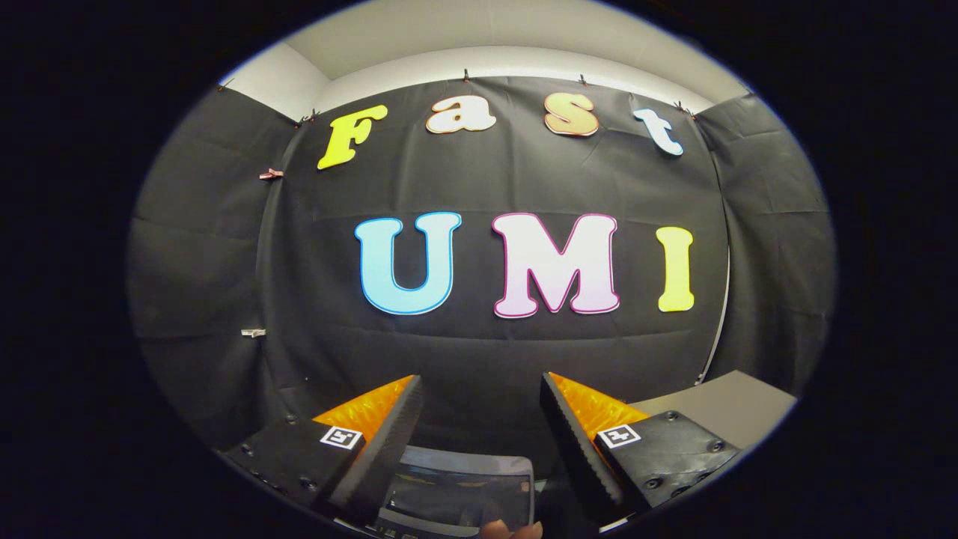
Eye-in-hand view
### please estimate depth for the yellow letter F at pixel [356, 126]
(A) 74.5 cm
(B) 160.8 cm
A

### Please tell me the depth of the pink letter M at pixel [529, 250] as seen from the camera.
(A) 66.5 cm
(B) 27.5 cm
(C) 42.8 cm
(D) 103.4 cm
A

